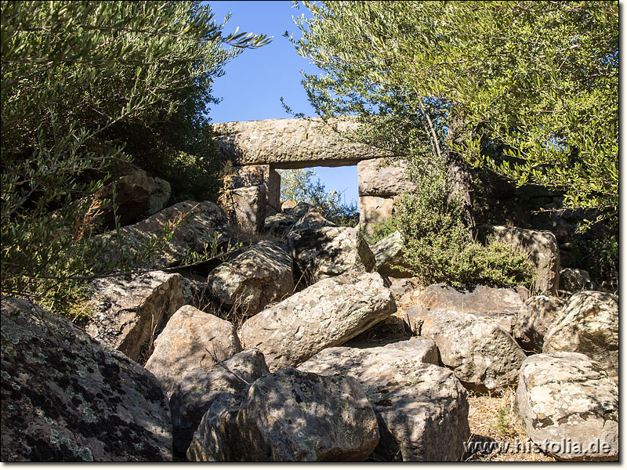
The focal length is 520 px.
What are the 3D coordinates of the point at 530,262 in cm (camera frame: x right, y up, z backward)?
(408, -52, -973)

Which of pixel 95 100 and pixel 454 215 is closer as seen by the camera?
pixel 95 100

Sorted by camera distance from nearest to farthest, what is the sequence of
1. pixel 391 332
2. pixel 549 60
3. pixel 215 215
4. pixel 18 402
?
pixel 18 402 < pixel 549 60 < pixel 391 332 < pixel 215 215

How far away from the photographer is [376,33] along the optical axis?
9.81 meters

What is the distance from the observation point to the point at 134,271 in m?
3.88

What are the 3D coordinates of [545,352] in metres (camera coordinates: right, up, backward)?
(2.99, -1.51, -6.65)

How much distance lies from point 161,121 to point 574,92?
770cm

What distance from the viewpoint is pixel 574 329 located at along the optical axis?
642 cm

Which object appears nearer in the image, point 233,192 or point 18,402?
point 18,402

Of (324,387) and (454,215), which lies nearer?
(324,387)

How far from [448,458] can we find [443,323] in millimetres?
2796

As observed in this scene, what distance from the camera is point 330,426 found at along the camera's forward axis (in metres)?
3.89

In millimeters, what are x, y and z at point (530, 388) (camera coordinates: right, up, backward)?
(2338, -1655, -5555)

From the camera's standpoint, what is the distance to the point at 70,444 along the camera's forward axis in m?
3.67

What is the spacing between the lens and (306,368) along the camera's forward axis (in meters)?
6.00

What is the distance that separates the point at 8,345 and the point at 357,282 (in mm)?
4626

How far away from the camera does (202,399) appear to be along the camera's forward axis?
16.3 ft

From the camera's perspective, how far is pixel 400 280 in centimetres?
1063

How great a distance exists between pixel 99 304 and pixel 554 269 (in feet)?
26.6

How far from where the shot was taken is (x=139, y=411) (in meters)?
4.32

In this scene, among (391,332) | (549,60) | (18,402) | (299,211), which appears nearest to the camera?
(18,402)

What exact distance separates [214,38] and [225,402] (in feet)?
9.77

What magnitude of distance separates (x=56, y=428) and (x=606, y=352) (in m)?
5.94
